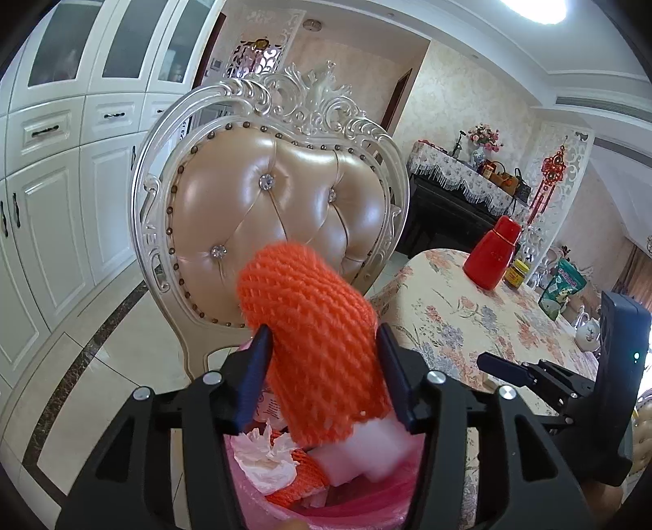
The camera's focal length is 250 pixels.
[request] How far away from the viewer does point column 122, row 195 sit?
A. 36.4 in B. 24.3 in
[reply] A.
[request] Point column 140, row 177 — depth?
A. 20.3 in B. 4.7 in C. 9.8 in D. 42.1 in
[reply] C.
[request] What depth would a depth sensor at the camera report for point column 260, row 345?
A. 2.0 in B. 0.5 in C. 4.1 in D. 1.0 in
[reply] C.
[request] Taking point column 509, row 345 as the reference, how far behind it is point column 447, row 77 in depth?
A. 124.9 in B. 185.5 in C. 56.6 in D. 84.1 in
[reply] C.
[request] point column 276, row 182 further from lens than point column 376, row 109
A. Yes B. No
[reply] B.
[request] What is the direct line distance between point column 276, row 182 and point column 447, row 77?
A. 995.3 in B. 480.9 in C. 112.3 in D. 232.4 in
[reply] C.
